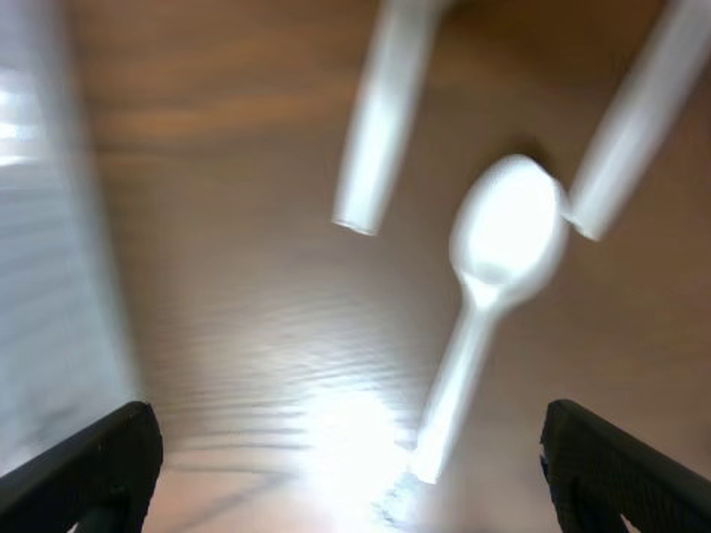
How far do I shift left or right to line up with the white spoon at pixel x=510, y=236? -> Right: 0.077 m.
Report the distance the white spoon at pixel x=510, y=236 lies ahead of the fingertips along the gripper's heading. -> 0.136 m.
